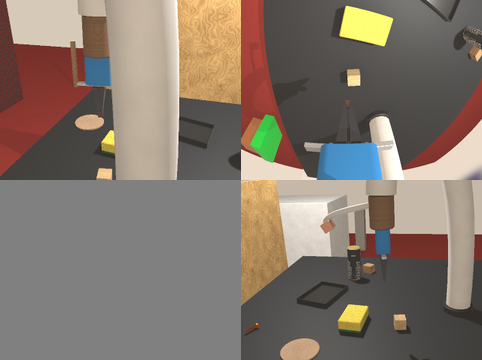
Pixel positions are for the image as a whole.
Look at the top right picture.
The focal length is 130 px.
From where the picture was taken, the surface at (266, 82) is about 122 centimeters away.
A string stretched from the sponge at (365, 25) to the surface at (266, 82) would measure 153 centimeters.
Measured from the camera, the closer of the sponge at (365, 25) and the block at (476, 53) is the sponge.
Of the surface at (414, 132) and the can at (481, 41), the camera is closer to the can at (481, 41).
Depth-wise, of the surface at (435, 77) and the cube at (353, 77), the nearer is the cube at (353, 77).
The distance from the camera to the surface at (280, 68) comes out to 30 centimeters.
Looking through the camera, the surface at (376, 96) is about 39 centimeters away.
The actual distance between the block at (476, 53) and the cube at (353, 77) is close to 43 centimeters.
